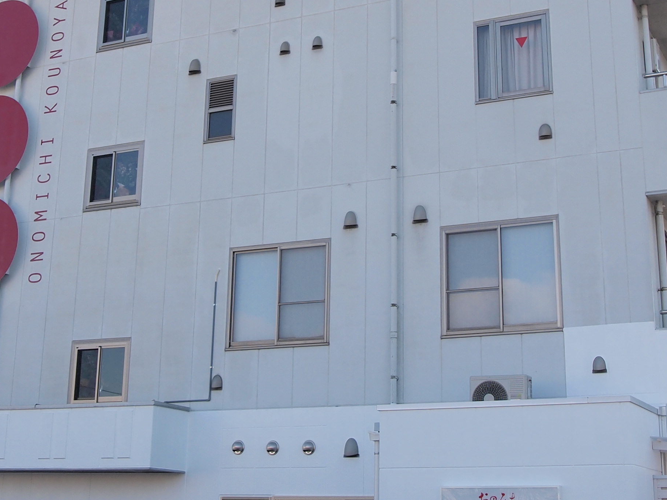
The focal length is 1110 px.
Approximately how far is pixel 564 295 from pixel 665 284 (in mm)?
1634

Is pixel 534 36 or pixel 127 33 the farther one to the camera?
pixel 127 33

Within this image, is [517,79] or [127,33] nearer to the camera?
[517,79]

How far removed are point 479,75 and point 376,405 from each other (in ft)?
17.8

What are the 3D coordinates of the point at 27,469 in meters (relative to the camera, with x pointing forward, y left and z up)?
(18.41, 4.94, -3.52)

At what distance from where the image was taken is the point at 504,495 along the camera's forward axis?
14.2m

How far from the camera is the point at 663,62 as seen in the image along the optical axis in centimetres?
2090

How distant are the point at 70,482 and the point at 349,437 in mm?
5270

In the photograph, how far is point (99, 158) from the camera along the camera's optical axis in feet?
67.6

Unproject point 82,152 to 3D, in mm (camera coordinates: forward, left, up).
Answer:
(20724, 4707, 1839)

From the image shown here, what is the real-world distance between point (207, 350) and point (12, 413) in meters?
3.36

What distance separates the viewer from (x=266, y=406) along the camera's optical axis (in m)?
18.0

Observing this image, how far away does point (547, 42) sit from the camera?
17187mm

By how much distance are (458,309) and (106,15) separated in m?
9.42

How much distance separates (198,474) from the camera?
1812cm

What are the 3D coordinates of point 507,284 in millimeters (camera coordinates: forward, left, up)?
(16705, -2597, -492)

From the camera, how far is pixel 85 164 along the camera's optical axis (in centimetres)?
2064

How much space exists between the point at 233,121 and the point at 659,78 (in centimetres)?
722

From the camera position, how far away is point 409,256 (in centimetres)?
1737

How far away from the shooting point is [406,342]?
1708 cm

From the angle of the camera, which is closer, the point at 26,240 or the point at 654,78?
the point at 654,78
